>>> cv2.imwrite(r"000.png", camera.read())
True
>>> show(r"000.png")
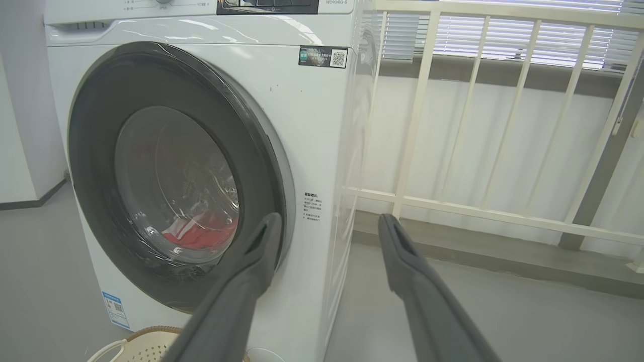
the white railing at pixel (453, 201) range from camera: 133.0 cm
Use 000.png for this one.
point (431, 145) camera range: 129.9 cm
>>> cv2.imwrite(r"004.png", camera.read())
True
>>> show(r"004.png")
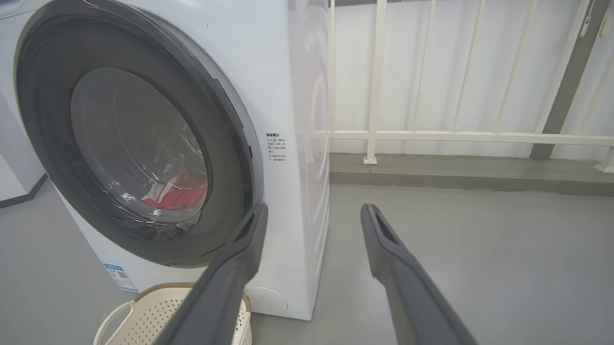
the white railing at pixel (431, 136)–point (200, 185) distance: 118.9 cm
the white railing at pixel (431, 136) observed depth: 124.3 cm
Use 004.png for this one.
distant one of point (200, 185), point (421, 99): point (421, 99)
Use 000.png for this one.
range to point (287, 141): 38.0 cm
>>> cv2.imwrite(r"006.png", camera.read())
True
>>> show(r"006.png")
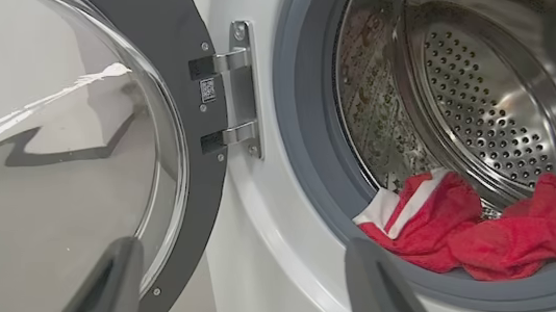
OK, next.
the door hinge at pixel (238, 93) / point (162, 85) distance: 9.2 cm
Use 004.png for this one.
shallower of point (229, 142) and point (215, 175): point (229, 142)
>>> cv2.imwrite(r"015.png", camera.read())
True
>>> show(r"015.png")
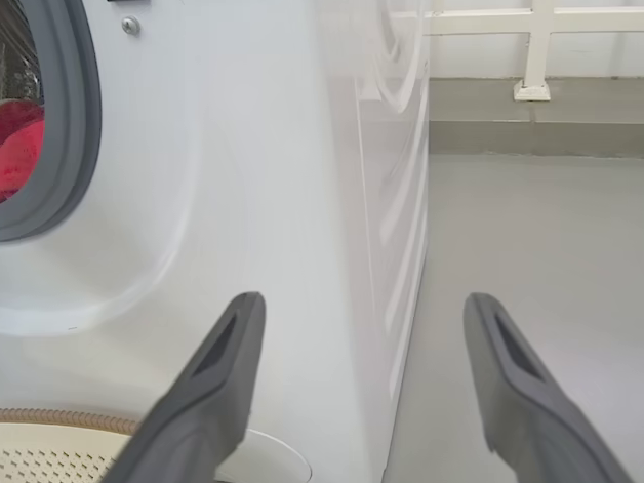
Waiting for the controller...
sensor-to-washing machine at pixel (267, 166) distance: 26.4 cm
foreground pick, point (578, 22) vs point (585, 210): point (585, 210)
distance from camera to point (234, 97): 24.5 cm
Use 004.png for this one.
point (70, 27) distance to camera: 31.0 cm
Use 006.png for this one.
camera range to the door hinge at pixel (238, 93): 53.2 cm
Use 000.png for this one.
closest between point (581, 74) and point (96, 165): point (96, 165)
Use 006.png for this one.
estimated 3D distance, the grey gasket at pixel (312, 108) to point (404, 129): 32.4 cm
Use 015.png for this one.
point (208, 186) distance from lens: 28.2 cm
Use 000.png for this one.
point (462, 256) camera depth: 118.3 cm
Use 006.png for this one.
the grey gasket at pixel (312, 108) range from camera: 52.9 cm
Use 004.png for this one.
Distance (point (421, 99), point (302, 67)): 105.4 cm
